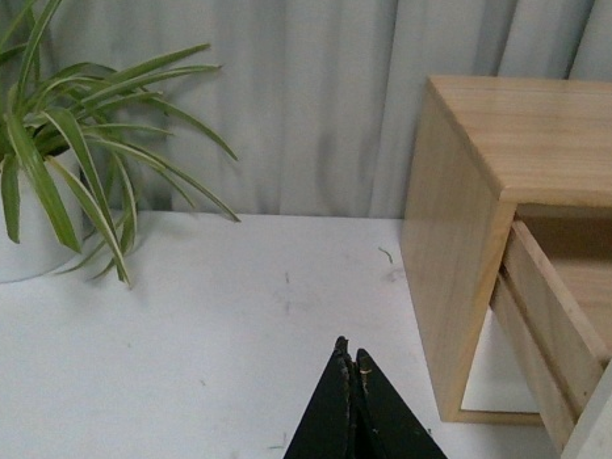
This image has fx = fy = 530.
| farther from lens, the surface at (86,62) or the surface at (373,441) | The surface at (86,62) |
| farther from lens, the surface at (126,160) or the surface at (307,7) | The surface at (126,160) |
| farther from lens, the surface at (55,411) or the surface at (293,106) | The surface at (293,106) |
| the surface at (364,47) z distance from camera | 57.1 cm |
